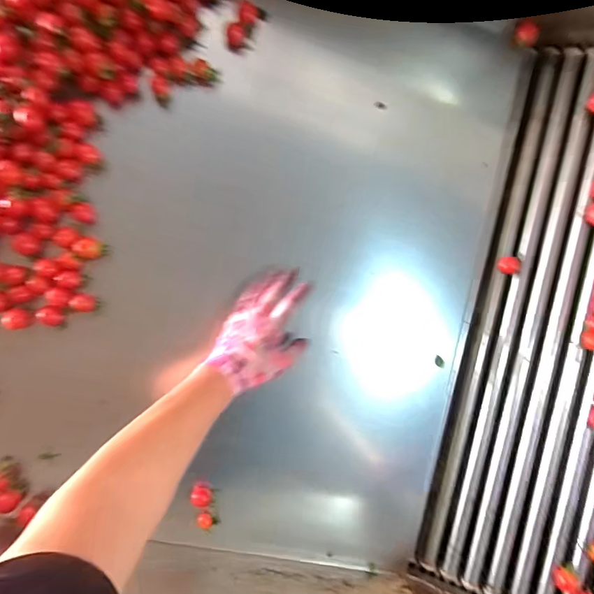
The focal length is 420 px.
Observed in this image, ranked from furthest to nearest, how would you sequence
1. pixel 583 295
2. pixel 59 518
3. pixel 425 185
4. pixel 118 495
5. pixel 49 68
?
pixel 425 185 → pixel 583 295 → pixel 49 68 → pixel 118 495 → pixel 59 518

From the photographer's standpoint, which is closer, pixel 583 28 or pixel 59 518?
pixel 59 518

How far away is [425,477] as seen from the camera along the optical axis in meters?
0.679

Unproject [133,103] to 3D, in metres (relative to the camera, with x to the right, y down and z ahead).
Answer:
(-0.229, -0.271, 0.583)

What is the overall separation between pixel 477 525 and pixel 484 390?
0.203 m

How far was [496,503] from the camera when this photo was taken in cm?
62.8

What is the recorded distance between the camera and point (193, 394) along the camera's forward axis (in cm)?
42.2

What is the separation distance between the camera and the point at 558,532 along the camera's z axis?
593mm

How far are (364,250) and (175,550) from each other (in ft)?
1.804

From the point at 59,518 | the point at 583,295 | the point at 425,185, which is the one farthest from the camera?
the point at 425,185

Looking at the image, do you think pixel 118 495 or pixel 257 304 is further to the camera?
pixel 257 304

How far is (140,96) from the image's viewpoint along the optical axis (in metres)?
0.584

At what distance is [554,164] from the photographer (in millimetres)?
641

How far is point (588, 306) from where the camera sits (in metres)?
0.603

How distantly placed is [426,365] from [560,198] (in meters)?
0.329

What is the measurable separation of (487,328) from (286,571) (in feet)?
1.511

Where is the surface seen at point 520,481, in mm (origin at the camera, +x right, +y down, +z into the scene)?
(333, 274, 621)

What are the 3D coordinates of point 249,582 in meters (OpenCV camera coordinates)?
(-0.062, 0.368, 0.539)

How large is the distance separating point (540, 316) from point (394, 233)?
0.857 ft

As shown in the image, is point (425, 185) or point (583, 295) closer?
point (583, 295)

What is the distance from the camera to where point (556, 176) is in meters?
0.640

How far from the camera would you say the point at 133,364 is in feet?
2.296

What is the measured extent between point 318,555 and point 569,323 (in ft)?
1.659
